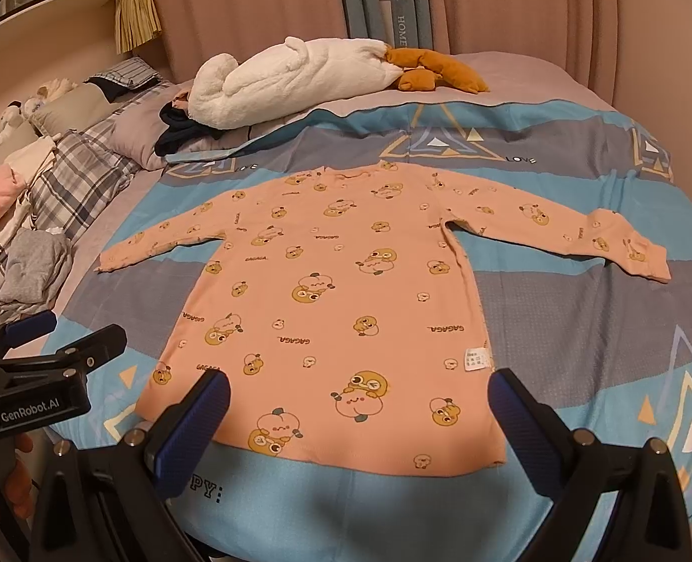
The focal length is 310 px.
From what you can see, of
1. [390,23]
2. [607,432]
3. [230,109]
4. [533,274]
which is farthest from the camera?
[390,23]

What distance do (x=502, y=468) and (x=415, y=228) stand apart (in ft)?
0.950

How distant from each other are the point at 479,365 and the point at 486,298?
79 mm

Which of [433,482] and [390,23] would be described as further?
[390,23]

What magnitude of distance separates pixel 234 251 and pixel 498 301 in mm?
342

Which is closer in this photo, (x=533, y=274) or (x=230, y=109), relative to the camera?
(x=533, y=274)

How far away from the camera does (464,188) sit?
1.352ft

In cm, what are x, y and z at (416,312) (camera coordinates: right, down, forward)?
(6.8, 3.0, 29.1)

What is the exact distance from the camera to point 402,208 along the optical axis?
0.410 metres

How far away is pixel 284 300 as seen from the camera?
1.085 feet

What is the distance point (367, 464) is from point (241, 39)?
1624 millimetres

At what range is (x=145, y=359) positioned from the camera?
30.9 cm

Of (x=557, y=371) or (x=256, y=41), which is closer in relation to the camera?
(x=557, y=371)

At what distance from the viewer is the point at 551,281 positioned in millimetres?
281

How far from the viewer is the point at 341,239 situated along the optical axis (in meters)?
0.389

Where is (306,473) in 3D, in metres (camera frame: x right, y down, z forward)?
(-0.032, 0.149, 0.203)

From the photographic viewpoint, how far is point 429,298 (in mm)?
300

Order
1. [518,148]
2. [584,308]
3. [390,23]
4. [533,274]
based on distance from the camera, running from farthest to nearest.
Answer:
1. [390,23]
2. [518,148]
3. [533,274]
4. [584,308]

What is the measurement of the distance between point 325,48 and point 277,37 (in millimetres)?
767

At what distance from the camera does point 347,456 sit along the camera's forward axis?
208 millimetres

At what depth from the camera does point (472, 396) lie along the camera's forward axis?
8.76 inches

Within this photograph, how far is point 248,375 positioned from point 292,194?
0.314 m

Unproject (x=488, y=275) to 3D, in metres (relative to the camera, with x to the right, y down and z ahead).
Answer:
(0.153, -0.006, 0.306)
